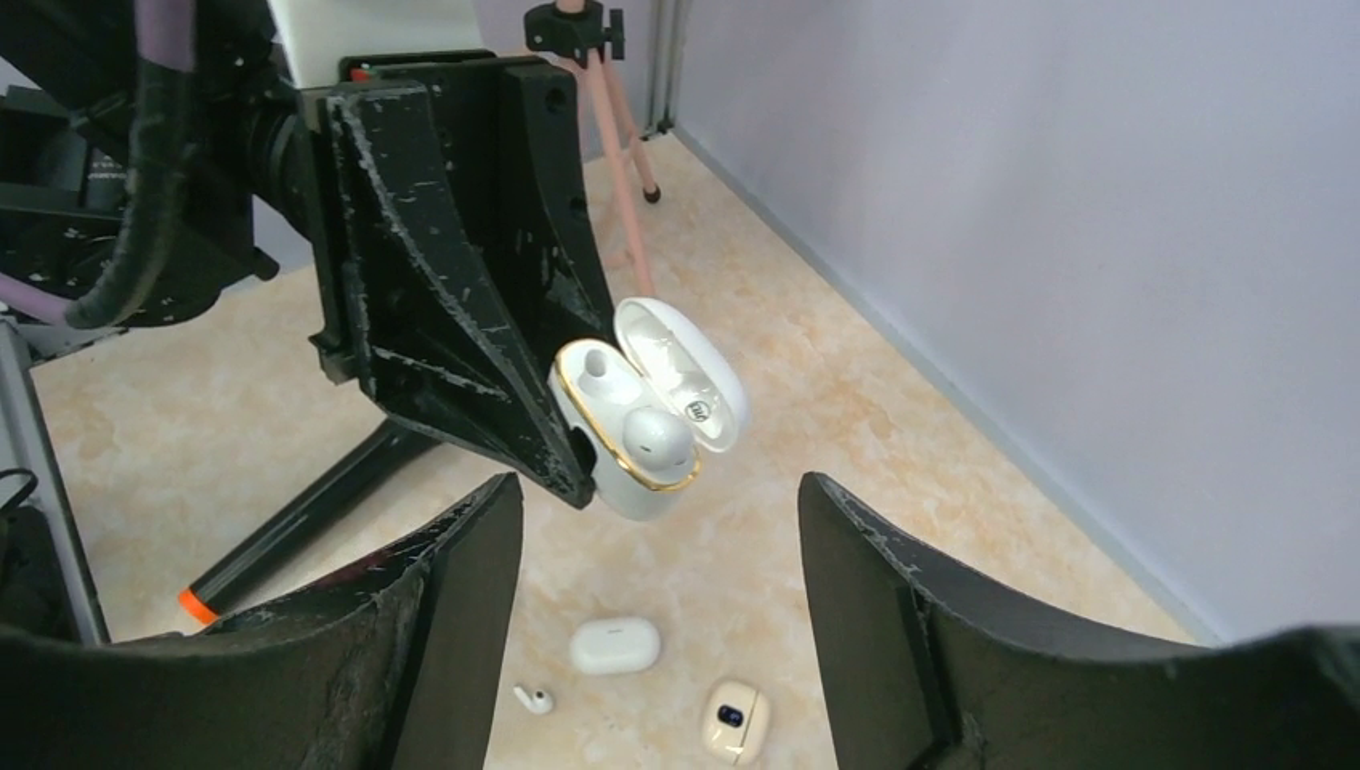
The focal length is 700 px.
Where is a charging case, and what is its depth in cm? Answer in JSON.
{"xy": [667, 376], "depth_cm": 19.8}
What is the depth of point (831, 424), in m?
0.67
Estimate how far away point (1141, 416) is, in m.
0.57
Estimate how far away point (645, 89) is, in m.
0.88
